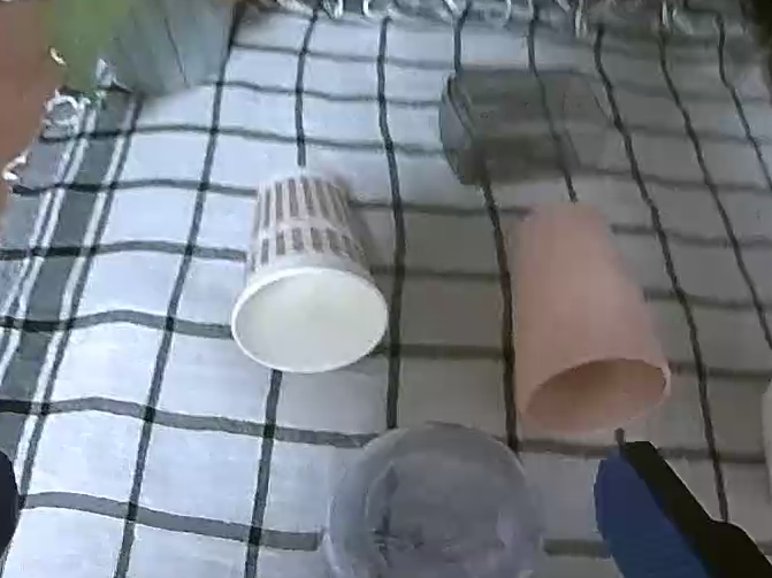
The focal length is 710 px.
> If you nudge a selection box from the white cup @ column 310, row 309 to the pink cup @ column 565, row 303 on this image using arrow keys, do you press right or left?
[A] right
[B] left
A
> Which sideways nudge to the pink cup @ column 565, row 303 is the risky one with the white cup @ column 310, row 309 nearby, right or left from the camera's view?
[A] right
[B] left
B
